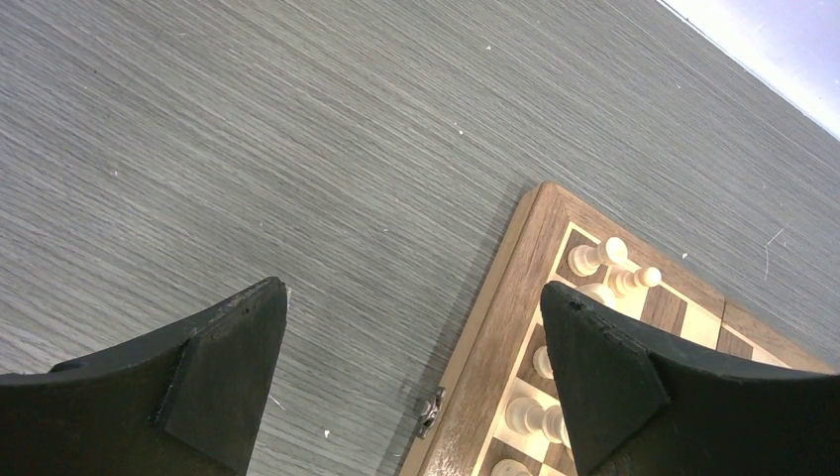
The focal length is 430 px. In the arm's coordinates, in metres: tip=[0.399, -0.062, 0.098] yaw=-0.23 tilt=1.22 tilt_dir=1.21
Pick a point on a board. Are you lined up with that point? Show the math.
Board: at (491, 376)
Spot straight below the gripper: (363, 321)
Offset right in the picture ~ 0.060 m
Offset up in the picture ~ -0.027 m
Picture right, in the arm's axes = (cos(yaw), sin(yaw)) = (cos(-0.23), sin(-0.23)) = (0.974, -0.228)
Picture up, in the arm's axes = (-sin(yaw), cos(yaw)) = (0.228, 0.974)
Move = offset right * picture right + offset up * picture up = 0.060 * (0.974, -0.228) + (-0.027) * (0.228, 0.974) = (0.052, -0.040) m
Target = tip + move = (0.399, -0.062) + (0.052, -0.040) = (0.451, -0.102) m
Length of the move = sqrt(0.052**2 + (-0.040)**2) = 0.066 m
Lined up (within 0.02 m)? 0.066 >= 0.02, so no
